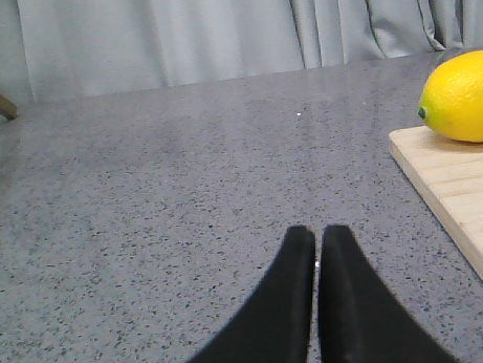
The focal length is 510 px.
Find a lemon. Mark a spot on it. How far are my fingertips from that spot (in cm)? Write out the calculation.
Where the fingertips would meet: at (317, 262), depth ≈ 11.6 cm
Lemon: at (480, 94), depth ≈ 34.6 cm
Forward = object depth - fingertip depth = 34.6 - 11.6 = 23.0 cm
Right of the fingertips ≈ 10.8 cm
Down from the fingertips ≈ -4.7 cm
Distance = sqrt(forward^2 + right^2 + down^2) = sqrt(23.0^2 + 10.8^2 + (-4.7)^2) = 25.8 cm
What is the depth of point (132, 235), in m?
0.35
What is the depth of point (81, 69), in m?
0.71
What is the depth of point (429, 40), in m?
0.74
